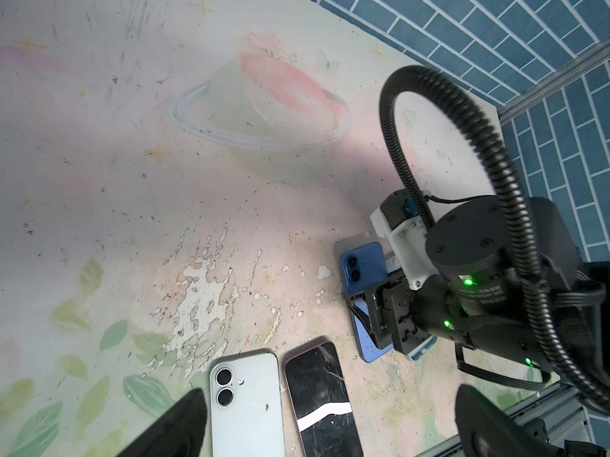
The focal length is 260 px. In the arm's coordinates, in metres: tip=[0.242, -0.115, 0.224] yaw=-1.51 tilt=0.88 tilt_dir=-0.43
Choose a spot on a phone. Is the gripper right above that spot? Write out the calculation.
Phone: pixel (315, 379)
Spot straight below the gripper: (223, 354)
Error right in the image ≈ 0.104 m
Error up in the image ≈ -0.030 m
Image right, in the arm's axes = (cos(yaw), sin(yaw)) = (cos(-1.51), sin(-1.51)) = (0.061, -0.998)
Image up, in the arm's axes = (-sin(yaw), cos(yaw)) = (0.998, 0.061)
Move = error right × image right + error up × image up = 0.104 × (0.061, -0.998) + (-0.030) × (0.998, 0.061) = (-0.024, -0.106) m
Goal = tip + move = (0.242, -0.115) + (-0.024, -0.106) = (0.218, -0.221) m
Length of the move = √((-0.024)² + (-0.106)²) = 0.109 m
Lined up (within 0.02 m)? 0.109 ≥ 0.02, so no
